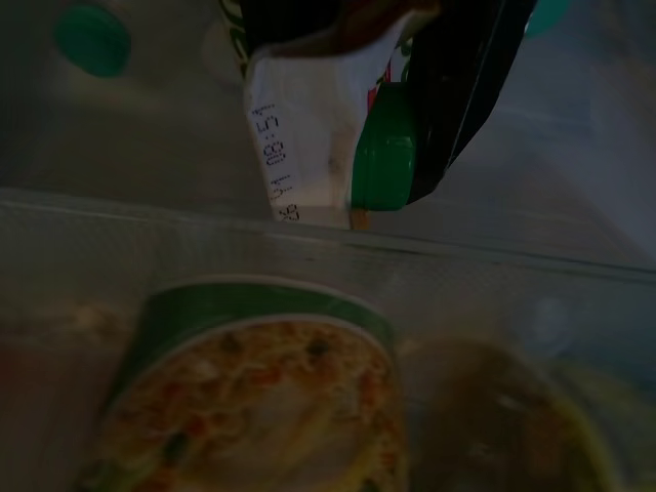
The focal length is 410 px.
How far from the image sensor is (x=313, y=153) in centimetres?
7.3

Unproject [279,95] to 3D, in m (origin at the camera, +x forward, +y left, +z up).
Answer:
(0.065, 0.008, 0.025)

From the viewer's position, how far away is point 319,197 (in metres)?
0.079

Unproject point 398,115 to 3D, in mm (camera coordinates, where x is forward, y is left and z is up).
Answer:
(75, -13, 26)

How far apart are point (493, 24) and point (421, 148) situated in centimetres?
2.5

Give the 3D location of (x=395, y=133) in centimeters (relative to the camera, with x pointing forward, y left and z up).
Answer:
(7.3, -1.2, 2.2)

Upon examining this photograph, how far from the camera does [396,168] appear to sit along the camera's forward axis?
0.076 metres

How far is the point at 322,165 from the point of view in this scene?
7.5 centimetres

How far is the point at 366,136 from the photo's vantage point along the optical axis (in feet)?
0.239

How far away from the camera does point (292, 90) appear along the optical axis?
0.211 ft

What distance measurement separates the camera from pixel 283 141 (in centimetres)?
7.1

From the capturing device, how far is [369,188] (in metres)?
0.079

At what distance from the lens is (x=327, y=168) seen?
75 millimetres
